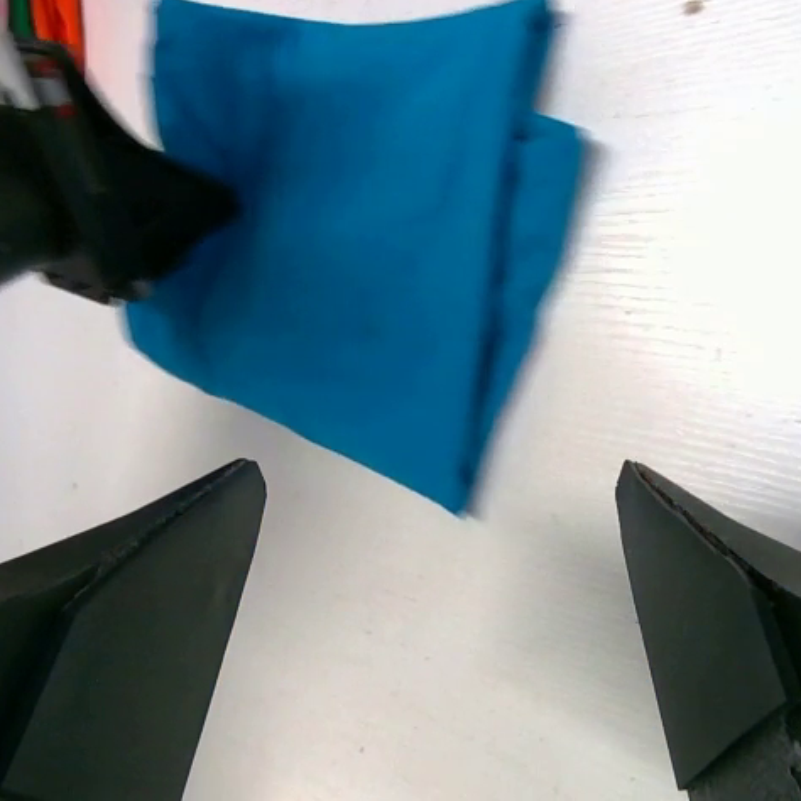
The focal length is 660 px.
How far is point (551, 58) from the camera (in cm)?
27.5
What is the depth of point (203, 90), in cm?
33.9
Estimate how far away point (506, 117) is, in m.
0.264
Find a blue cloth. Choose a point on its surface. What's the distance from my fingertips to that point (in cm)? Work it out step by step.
Where the fingertips would meet: pixel (438, 479), depth ≈ 14.9 cm
Blue cloth: pixel (362, 303), depth ≈ 31.0 cm
Ahead = object depth - fingertip depth = 31.0 - 14.9 = 16.1 cm
Right of the fingertips ≈ -4.3 cm
Down from the fingertips ≈ -6.4 cm
Distance = sqrt(ahead^2 + right^2 + down^2) = sqrt(16.1^2 + (-4.3)^2 + (-6.4)^2) = 17.9 cm
